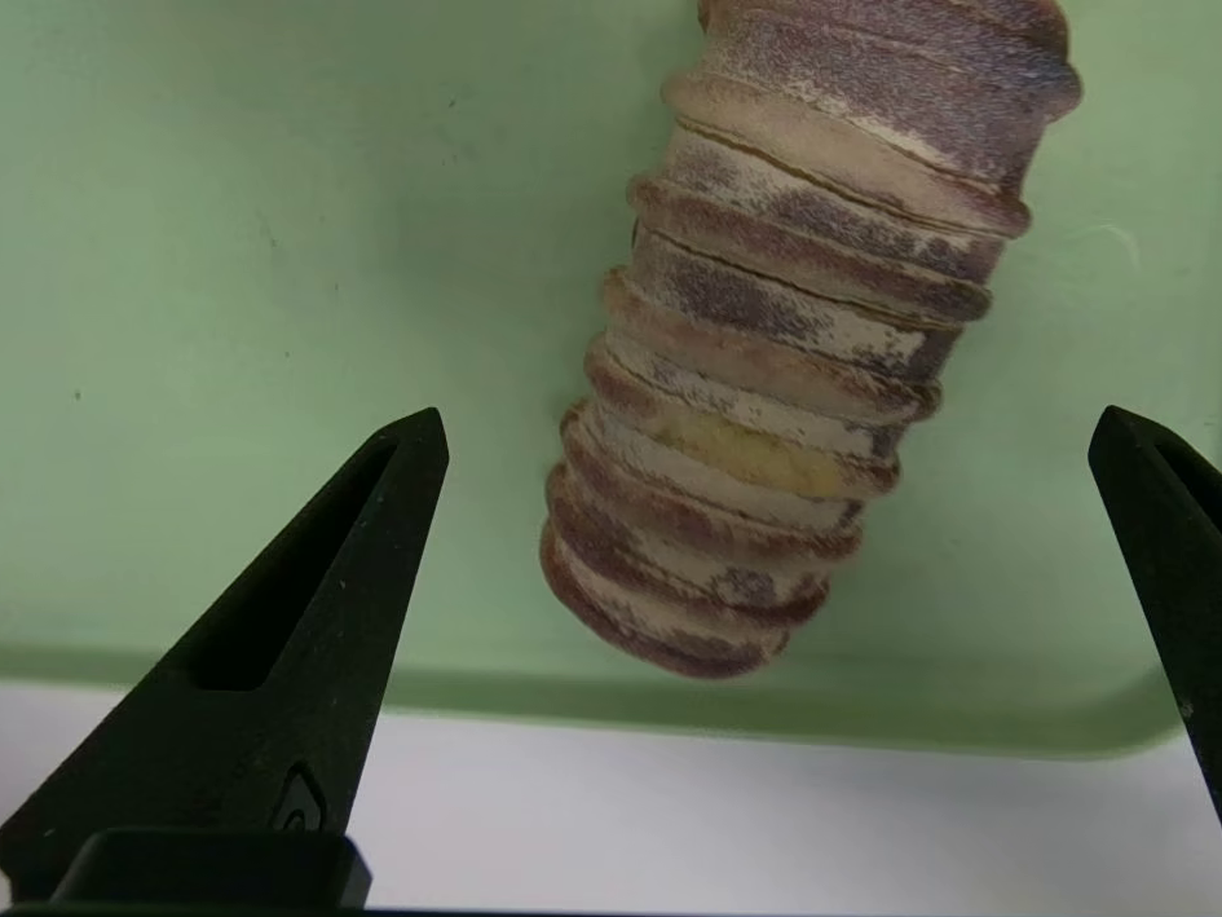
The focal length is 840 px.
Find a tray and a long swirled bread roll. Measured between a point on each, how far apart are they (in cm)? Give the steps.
Tray: pixel (247, 217), depth ≈ 20.0 cm
Long swirled bread roll: pixel (826, 204), depth ≈ 13.3 cm
Gap in the image plane ≈ 12.9 cm
Depth gap = 20.0 − 13.3 = 6.7 cm
Distance = √(gap in the image plane² + depth gap²) = √(12.9² + 6.7²) = 14.5 cm
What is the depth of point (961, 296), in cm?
14.1
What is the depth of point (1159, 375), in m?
0.172
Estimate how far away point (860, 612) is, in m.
0.203
